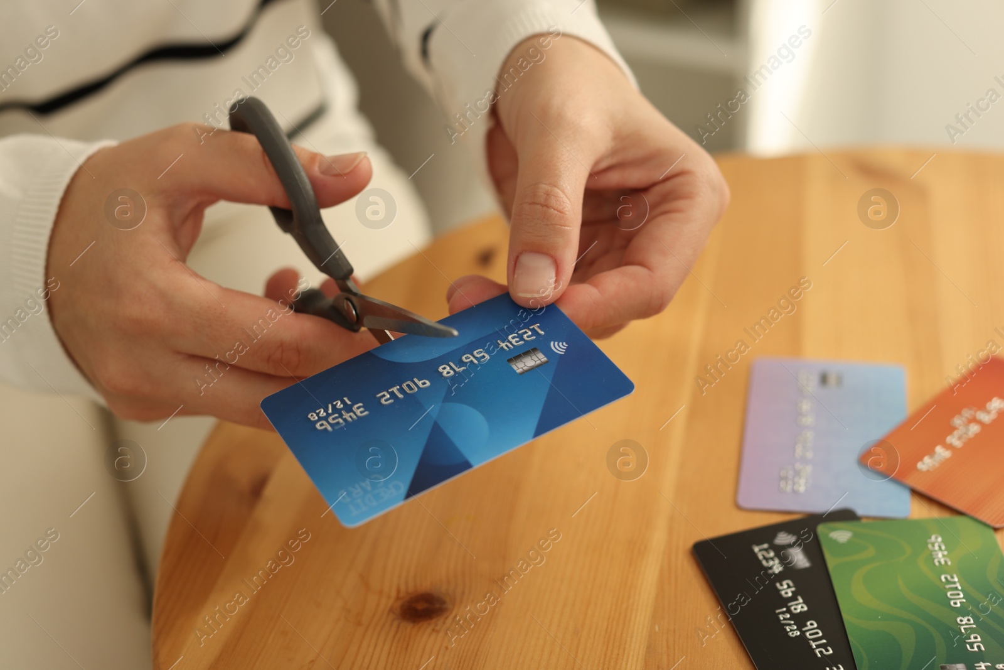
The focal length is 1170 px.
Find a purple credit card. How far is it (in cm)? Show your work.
Pixel: (821, 437)
Endpoints: (739, 479), (903, 393)
Size in the image = √((903 - 739)² + (479 - 393)²) = 185 px
True size ≈ 5.8 cm
Depth = focal length × true size / size in the image = 1170 × 5.8 / 185 = 36.7 cm
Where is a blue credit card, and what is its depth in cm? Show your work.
Pixel: (439, 403)
Endpoints: (294, 454), (598, 348)
Size in the image = √((598 - 294)² + (454 - 348)²) = 322 px
True size ≈ 8.3 cm
Depth = focal length × true size / size in the image = 1170 × 8.3 / 322 = 30.2 cm
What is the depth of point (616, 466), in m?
0.359
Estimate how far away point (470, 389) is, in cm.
30.1
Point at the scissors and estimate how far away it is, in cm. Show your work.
Pixel: (322, 240)
Endpoints: (236, 103), (389, 341)
Size in the image = √((389 - 236)² + (341 - 103)²) = 283 px
True size ≈ 8.0 cm
Depth = focal length × true size / size in the image = 1170 × 8.0 / 283 = 33.1 cm
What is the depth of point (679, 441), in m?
0.364
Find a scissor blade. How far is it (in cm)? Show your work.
Pixel: (398, 319)
Endpoints: (359, 307), (456, 336)
Size in the image = √((456 - 359)² + (336 - 307)²) = 101 px
True size ≈ 2.7 cm
Depth = focal length × true size / size in the image = 1170 × 2.7 / 101 = 31.3 cm
